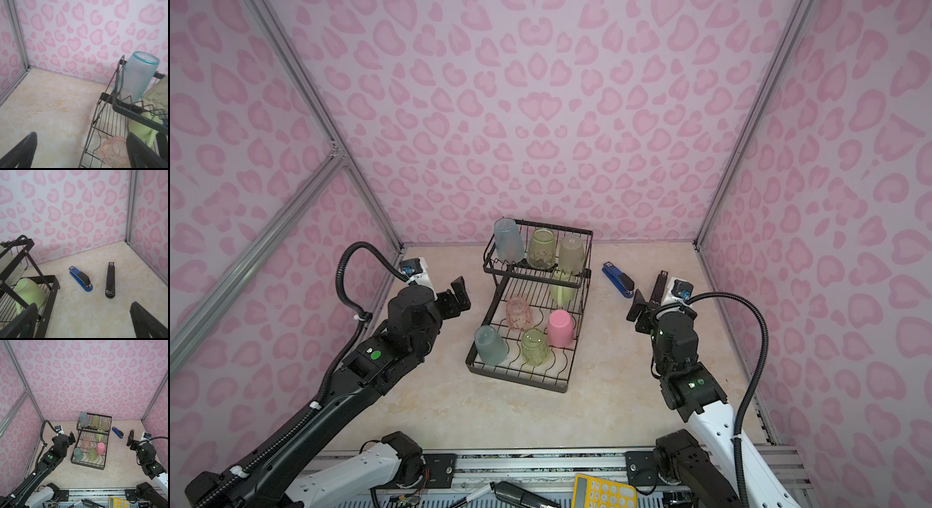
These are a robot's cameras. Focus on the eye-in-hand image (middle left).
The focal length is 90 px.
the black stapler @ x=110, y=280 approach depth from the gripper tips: 202 mm
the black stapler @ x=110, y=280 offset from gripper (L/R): 102 mm right
